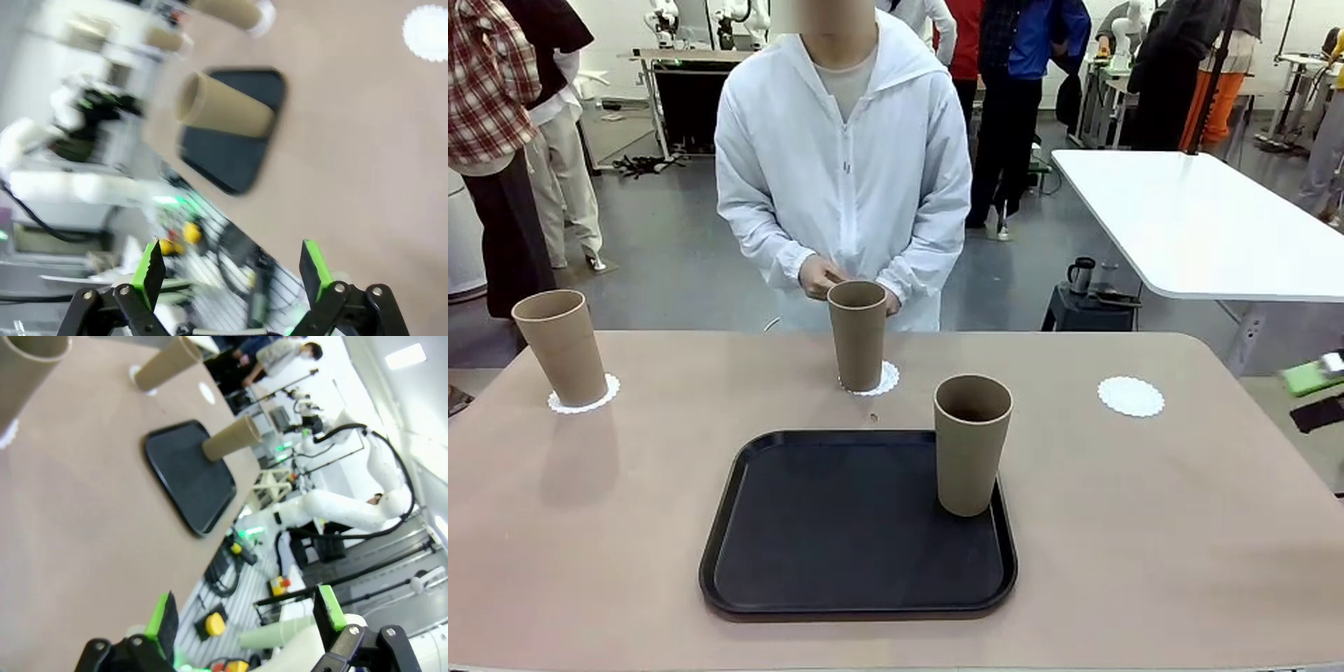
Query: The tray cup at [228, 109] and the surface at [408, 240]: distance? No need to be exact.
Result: Around 314 mm.
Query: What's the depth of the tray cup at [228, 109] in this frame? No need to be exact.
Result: Around 383 mm.
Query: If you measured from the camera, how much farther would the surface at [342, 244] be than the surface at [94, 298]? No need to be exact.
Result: Around 234 mm.
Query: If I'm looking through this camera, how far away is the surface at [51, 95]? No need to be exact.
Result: Around 3234 mm.
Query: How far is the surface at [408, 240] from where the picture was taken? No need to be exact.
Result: Around 243 mm.
